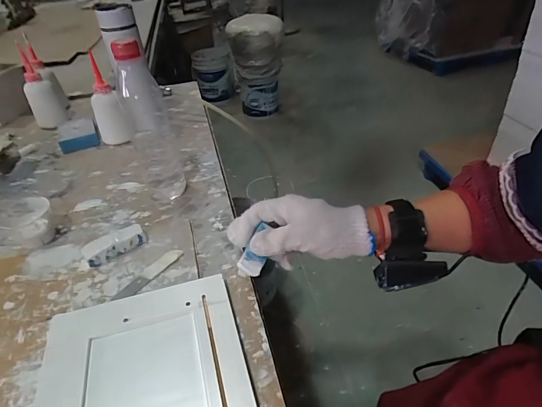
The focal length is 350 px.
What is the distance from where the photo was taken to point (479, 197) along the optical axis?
348 mm

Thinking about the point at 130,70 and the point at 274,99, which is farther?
the point at 274,99

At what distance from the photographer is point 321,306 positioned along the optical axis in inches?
48.68

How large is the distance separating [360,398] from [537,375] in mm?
844

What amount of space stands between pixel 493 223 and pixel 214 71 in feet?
8.571

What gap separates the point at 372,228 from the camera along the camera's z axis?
0.369 meters

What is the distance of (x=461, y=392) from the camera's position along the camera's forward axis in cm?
30.4

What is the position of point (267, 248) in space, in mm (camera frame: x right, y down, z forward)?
(-4, 46, 358)

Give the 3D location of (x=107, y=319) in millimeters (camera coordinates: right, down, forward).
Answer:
(-164, 117, 350)

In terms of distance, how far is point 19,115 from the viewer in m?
0.807

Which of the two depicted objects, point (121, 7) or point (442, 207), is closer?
point (442, 207)

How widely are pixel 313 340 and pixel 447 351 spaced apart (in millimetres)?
424

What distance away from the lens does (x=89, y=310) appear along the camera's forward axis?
0.359 m

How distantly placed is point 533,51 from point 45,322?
1.675 m

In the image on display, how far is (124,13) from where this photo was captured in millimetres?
589

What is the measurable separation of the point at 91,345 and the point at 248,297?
160 millimetres

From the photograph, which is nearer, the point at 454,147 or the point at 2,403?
the point at 2,403

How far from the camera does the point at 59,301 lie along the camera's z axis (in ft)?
1.261

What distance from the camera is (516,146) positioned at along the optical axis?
4.890 feet

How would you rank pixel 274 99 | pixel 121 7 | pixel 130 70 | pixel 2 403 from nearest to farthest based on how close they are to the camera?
pixel 2 403, pixel 130 70, pixel 121 7, pixel 274 99

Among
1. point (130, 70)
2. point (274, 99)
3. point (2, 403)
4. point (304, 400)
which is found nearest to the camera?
point (2, 403)

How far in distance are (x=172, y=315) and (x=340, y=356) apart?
3.053ft

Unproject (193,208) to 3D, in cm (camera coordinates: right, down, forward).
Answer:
(-11.2, 0.8, 51.0)
